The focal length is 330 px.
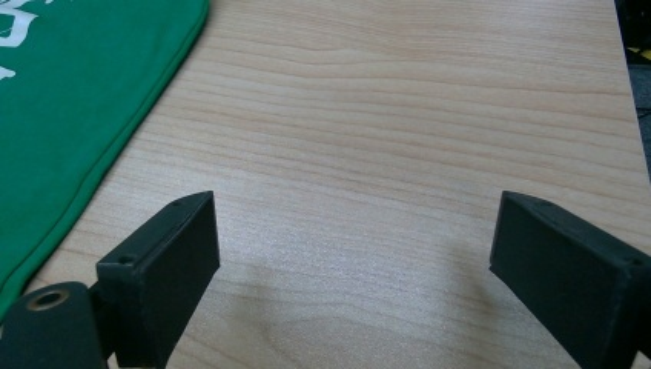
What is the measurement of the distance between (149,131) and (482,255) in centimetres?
14.5

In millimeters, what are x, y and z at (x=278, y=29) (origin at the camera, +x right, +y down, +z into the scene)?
(-24, -82, 175)

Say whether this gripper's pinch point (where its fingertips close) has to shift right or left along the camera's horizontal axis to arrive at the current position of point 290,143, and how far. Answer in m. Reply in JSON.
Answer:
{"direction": "left", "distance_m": 0.023}

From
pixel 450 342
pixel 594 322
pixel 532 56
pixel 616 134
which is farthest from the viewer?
pixel 532 56

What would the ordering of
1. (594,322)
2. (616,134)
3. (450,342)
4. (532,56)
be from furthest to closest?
(532,56)
(616,134)
(450,342)
(594,322)

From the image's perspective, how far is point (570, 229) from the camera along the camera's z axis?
69 mm

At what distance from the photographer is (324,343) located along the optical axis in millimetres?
104

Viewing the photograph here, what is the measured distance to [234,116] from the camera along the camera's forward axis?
0.149 meters

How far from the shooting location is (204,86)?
15.9 cm

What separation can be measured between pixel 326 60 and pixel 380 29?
0.114ft

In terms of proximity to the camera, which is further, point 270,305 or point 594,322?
point 270,305

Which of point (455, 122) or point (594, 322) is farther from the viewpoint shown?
point (455, 122)

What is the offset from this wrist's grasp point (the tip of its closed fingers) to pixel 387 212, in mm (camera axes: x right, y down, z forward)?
(14, 2, 11)

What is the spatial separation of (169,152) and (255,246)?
0.193 feet

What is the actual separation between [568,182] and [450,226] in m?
0.050

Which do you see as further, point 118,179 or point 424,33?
point 424,33

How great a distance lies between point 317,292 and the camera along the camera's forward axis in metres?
0.111

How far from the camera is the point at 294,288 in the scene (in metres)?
0.112

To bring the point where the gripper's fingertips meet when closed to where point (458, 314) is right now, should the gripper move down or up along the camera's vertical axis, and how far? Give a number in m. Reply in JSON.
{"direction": "down", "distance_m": 0.033}

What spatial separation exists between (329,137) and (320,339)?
0.254 ft

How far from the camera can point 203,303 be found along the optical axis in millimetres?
111

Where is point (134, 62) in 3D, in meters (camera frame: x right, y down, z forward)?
(-0.096, -0.062, 0.167)

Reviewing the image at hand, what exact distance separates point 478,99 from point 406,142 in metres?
0.040

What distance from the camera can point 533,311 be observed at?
0.078 meters

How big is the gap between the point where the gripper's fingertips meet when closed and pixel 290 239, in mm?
25

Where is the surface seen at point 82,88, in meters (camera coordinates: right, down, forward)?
(-0.118, -0.047, 0.162)

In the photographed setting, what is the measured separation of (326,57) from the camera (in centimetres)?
16.3
